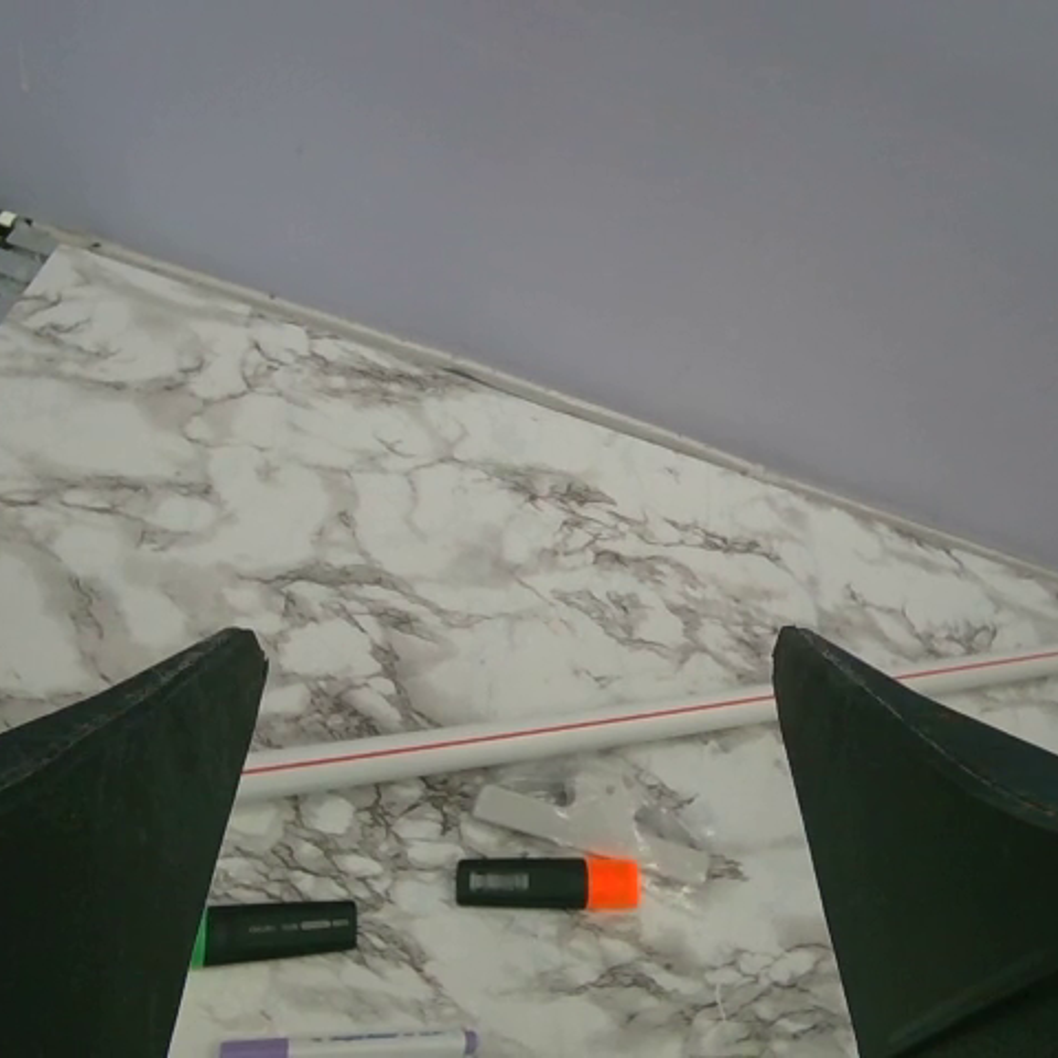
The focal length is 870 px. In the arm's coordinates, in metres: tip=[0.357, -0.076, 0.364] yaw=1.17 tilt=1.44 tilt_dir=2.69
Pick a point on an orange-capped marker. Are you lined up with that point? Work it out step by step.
Orange-capped marker: at (571, 882)
Going straight down, the gripper lands at: (314, 926)
Offset right in the image ~ 0.137 m
Offset up in the image ~ 0.028 m
Image right, in the arm's axes = (cos(yaw), sin(yaw)) = (cos(1.17), sin(1.17)) = (0.390, 0.921)
Image up, in the arm's axes = (-sin(yaw), cos(yaw)) = (-0.921, 0.390)
Move = offset right * image right + offset up * image up = 0.137 * (0.390, 0.921) + 0.028 * (-0.921, 0.390) = (0.028, 0.137) m
Goal = tip + move = (0.357, -0.076) + (0.028, 0.137) = (0.385, 0.061) m
Distance to move = sqrt(0.028**2 + 0.137**2) = 0.140 m
Lined up (within 0.02 m)? 0.140 >= 0.02, so no
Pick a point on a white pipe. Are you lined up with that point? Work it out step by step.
White pipe: at (281, 772)
Going straight down, the gripper lands at: (314, 926)
Offset right in the image ~ -0.028 m
Offset up in the image ~ 0.073 m
Image right, in the arm's axes = (cos(yaw), sin(yaw)) = (cos(1.17), sin(1.17)) = (0.390, 0.921)
Image up, in the arm's axes = (-sin(yaw), cos(yaw)) = (-0.921, 0.390)
Move = offset right * image right + offset up * image up = -0.028 * (0.390, 0.921) + 0.073 * (-0.921, 0.390) = (-0.078, 0.003) m
Goal = tip + move = (0.357, -0.076) + (-0.078, 0.003) = (0.279, -0.073) m
Distance to move = sqrt((-0.078)**2 + 0.003**2) = 0.078 m
Lined up (within 0.02 m)? 0.078 >= 0.02, so no
